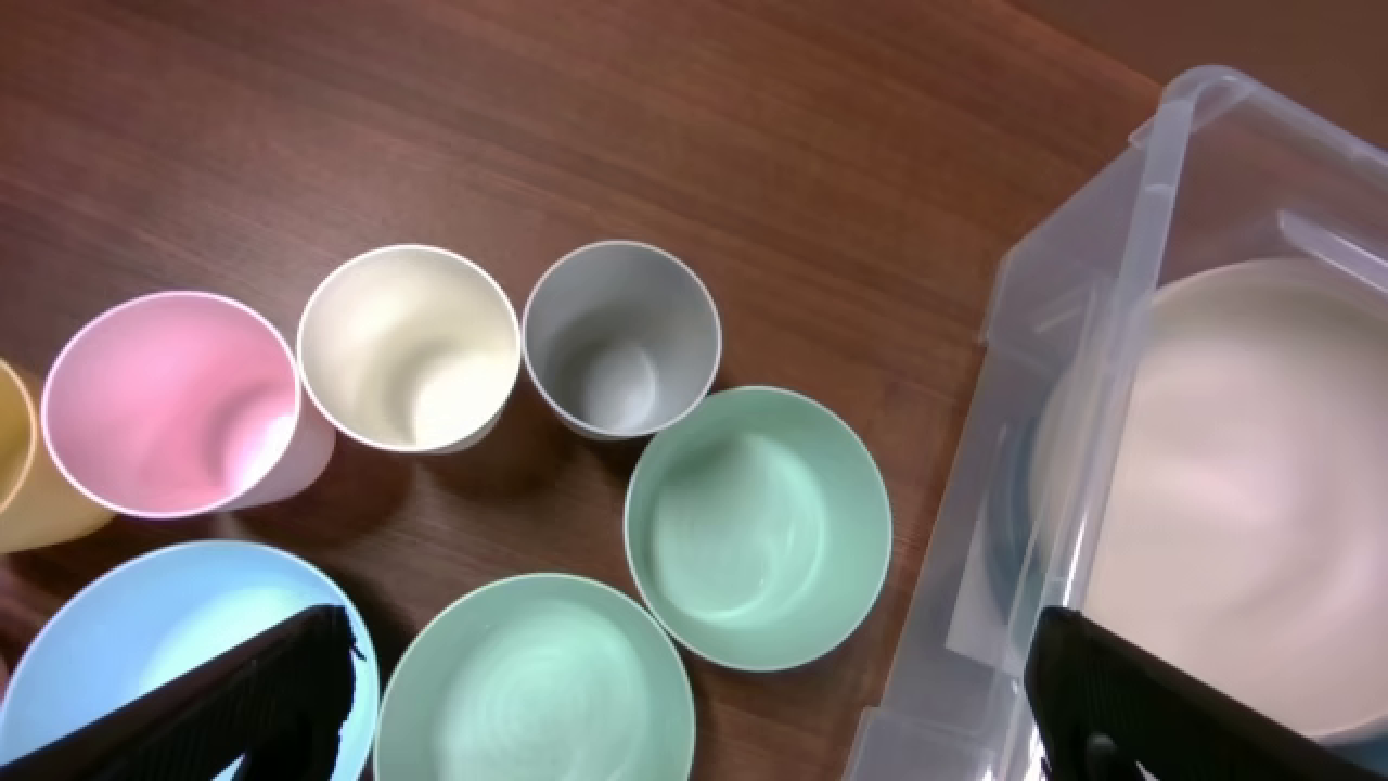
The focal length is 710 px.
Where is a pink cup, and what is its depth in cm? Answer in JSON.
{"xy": [185, 430], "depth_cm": 28.7}
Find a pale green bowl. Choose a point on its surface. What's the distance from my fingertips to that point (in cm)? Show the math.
Where the fingertips would meet: pixel (686, 642), depth ~ 9.5 cm
Pale green bowl: pixel (760, 513), depth ~ 34.8 cm
Forward = object depth - fingertip depth = 34.8 - 9.5 = 25.3 cm
Right of the fingertips ~ 3.4 cm
Down from the fingertips ~ 2.5 cm
Straight-line distance = sqrt(forward**2 + right**2 + down**2) = sqrt(25.3**2 + 3.4**2 + 2.5**2) = 25.6 cm
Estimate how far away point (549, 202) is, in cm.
36.6
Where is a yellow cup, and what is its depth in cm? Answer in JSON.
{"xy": [50, 513], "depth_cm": 23.8}
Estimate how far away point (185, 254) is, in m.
0.325
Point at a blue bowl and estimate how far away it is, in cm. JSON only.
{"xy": [200, 595], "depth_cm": 28.5}
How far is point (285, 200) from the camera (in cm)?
34.0
